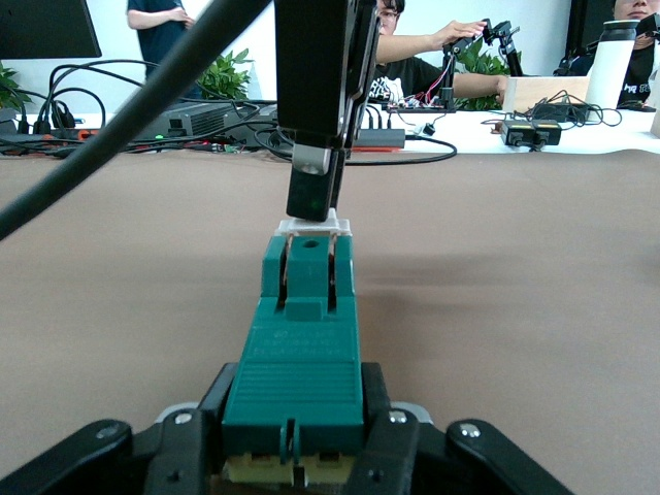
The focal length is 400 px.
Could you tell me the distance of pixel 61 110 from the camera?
73.3 cm

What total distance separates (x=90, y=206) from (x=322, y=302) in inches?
13.55

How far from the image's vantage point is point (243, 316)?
224mm

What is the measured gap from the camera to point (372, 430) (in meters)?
0.111

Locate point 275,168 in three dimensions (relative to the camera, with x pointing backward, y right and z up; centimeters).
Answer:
(-52.8, -7.5, 11.0)

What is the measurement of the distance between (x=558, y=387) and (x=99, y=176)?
0.543 metres

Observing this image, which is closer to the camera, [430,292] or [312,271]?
[312,271]

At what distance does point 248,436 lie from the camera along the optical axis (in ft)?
0.389

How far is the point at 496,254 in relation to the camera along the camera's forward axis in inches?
11.42

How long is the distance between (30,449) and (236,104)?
707 millimetres

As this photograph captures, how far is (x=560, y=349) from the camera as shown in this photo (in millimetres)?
194

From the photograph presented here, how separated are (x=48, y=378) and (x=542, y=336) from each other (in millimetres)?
238

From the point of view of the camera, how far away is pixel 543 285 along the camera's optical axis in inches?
9.81

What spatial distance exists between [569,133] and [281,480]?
914 millimetres

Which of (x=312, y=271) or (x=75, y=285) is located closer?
(x=312, y=271)

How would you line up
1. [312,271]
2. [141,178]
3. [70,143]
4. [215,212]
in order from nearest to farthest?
[312,271]
[215,212]
[141,178]
[70,143]

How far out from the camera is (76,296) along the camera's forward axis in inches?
9.65

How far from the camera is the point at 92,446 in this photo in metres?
0.101

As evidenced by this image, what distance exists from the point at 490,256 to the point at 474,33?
4.184ft

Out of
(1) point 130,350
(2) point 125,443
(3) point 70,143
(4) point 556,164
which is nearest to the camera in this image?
(2) point 125,443

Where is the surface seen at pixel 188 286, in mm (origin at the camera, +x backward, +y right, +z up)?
(-255, -92, -22)

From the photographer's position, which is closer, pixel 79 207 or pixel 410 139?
pixel 79 207

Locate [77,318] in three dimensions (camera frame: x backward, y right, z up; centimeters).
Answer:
(-22.4, -14.4, -3.7)
